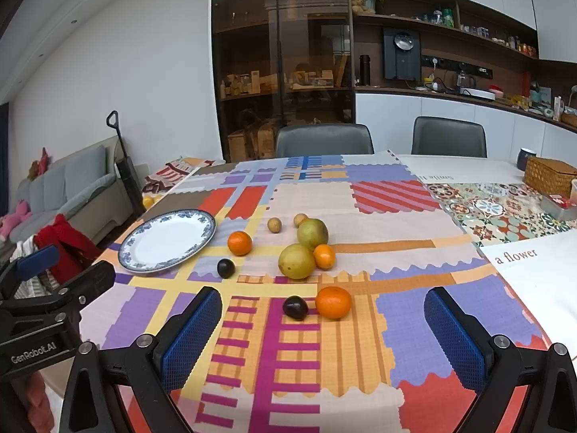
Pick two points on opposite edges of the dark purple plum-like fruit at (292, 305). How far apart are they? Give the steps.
Real size ≈ 3.0 cm
Endpoints: (284, 301), (307, 314)
Apparent size = sqrt((307 - 284)^2 + (314 - 301)^2) = 26 px
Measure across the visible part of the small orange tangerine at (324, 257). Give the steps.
Real size ≈ 3.6 cm
Endpoints: (324, 244), (324, 270)
Apparent size = 270 - 244 = 26 px
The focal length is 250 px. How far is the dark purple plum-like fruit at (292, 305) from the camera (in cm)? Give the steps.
Distance from the camera = focal length * real size / apparent size = 250 * 3.0 / 26 = 28.8 cm
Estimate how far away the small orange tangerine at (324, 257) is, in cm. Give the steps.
Distance from the camera = focal length * real size / apparent size = 250 * 3.6 / 26 = 34.6 cm
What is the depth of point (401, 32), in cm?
130.2
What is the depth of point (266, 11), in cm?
107.1
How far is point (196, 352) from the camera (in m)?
0.076
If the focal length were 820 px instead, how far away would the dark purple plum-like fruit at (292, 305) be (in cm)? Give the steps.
Distance from the camera = focal length * real size / apparent size = 820 * 3.0 / 26 = 94.6 cm
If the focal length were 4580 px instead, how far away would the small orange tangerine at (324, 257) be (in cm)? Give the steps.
Distance from the camera = focal length * real size / apparent size = 4580 * 3.6 / 26 = 634.2 cm
